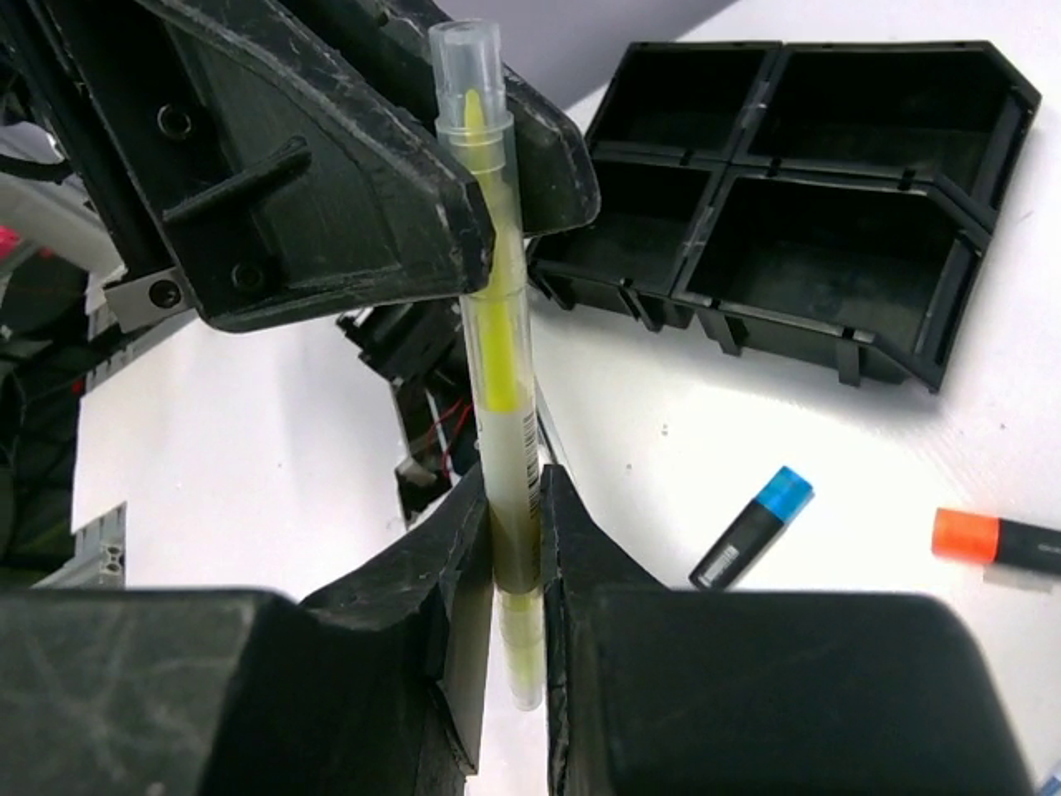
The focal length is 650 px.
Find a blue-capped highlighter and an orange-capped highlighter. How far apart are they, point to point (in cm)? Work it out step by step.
Blue-capped highlighter: pixel (755, 528), depth: about 44.1 cm
Orange-capped highlighter: pixel (995, 541), depth: about 37.9 cm
Offset across the image: about 12.3 cm
Depth offset = 44.1 - 37.9 = 6.2 cm
Straight-line distance = sqrt(offset across the image^2 + depth offset^2) = sqrt(12.3^2 + 6.2^2) = 13.8 cm
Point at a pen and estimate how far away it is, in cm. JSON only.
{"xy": [499, 317], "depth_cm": 9.6}
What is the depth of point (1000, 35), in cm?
52.2
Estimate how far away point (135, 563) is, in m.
0.709
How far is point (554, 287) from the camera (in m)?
0.557
